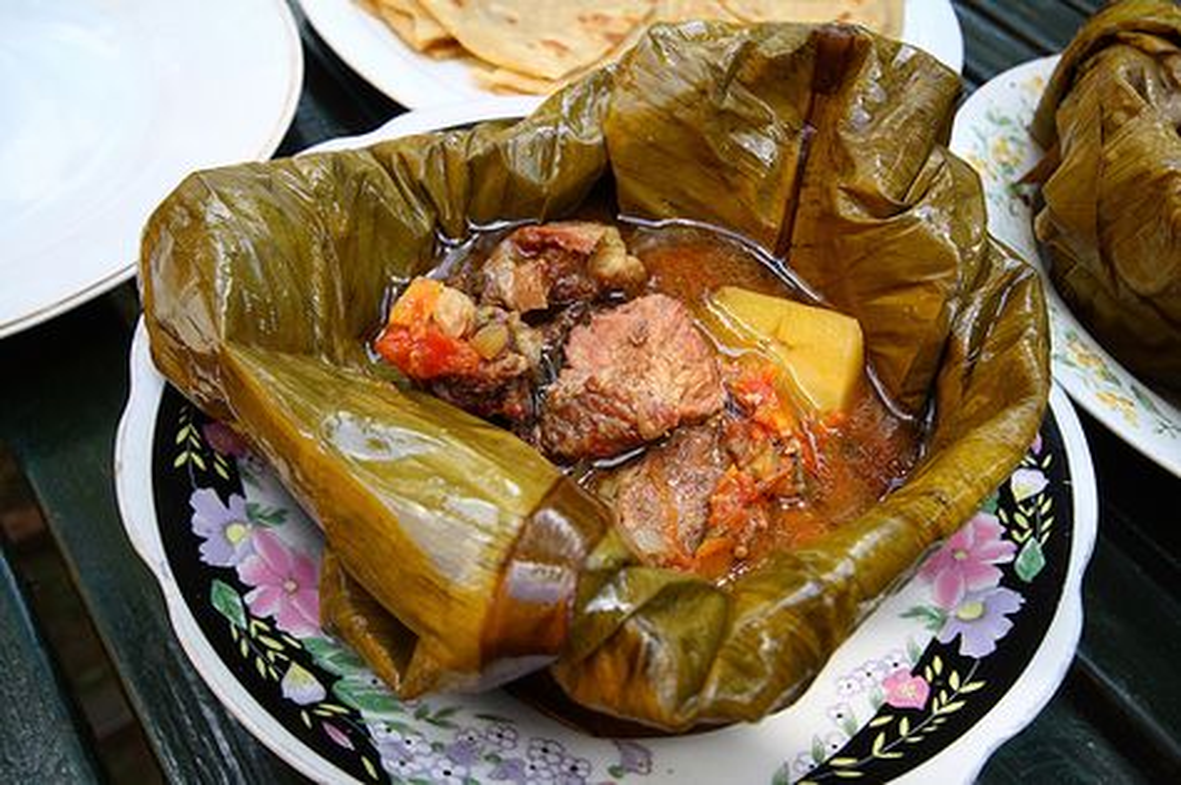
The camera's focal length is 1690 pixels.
Less than 20 cm from the camera: is that where pixel column 499, row 606 is? Write 1 for yes and 0 for no. -> 0
Range to the meat piece near column 631, row 380? (Unit: centimetres) -> 45.6
Is the potato chunk near column 796, row 345 less than 30 cm from the camera? Write 1 for yes and 0 for no. -> 0
What's the distance from my viewpoint to pixel column 748, row 250? (Unit: centimetres) -> 51.9
